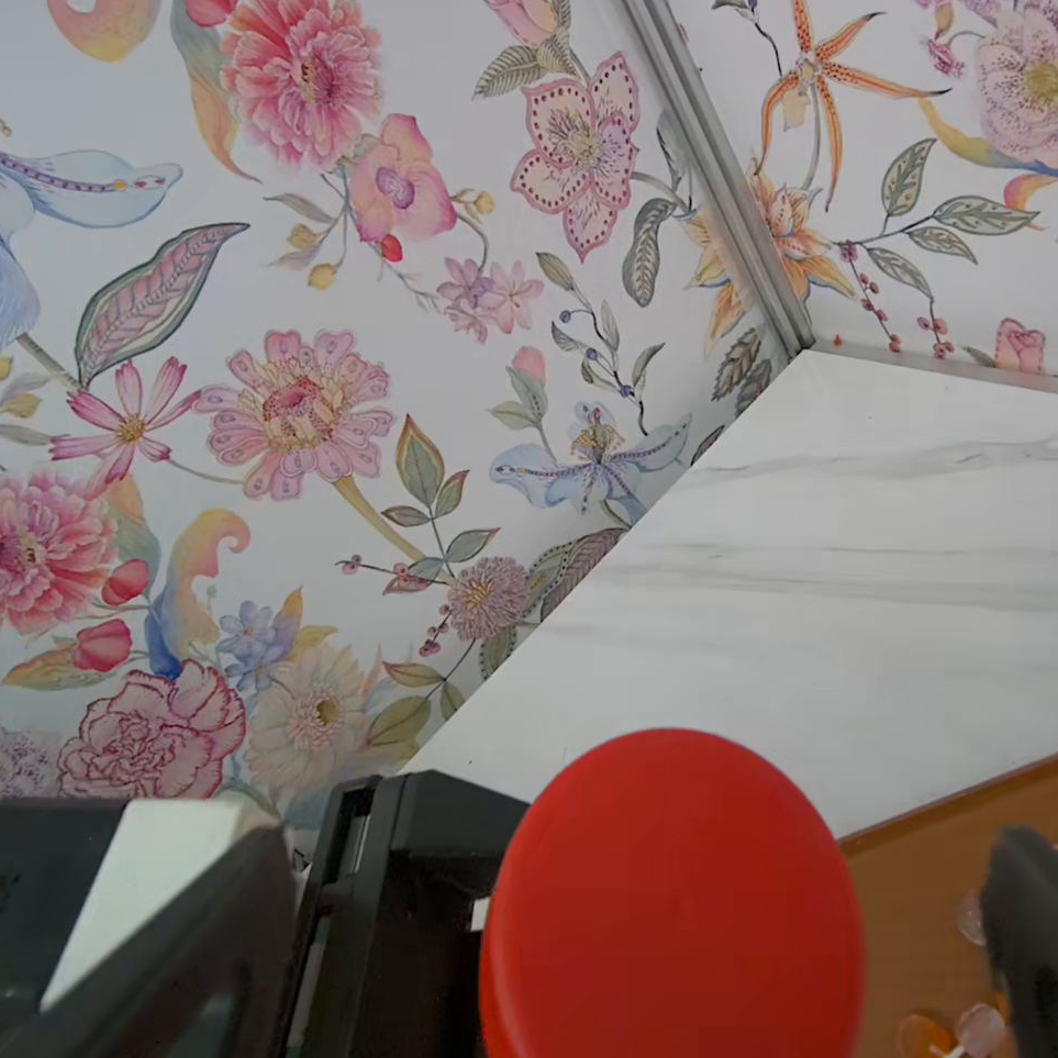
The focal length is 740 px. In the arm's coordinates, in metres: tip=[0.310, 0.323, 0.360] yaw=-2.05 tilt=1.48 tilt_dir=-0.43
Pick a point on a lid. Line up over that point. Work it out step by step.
Lid: pixel (671, 927)
Spot straight below the gripper: (747, 996)
Gap right in the picture ≈ -0.009 m
Gap up in the picture ≈ 0.009 m
Picture right, in the arm's axes = (cos(yaw), sin(yaw)) = (cos(-2.05), sin(-2.05)) = (-0.461, -0.887)
Picture up, in the arm's axes = (-sin(yaw), cos(yaw)) = (0.887, -0.461)
Move = gap right × picture right + gap up × picture up = -0.009 × (-0.461, -0.887) + 0.009 × (0.887, -0.461) = (0.012, 0.004) m
Goal = tip + move = (0.310, 0.323) + (0.012, 0.004) = (0.322, 0.327) m
Distance to move = √(0.012² + 0.004²) = 0.013 m
Lined up before moving (within 0.02 m)? 0.013 < 0.02, so yes
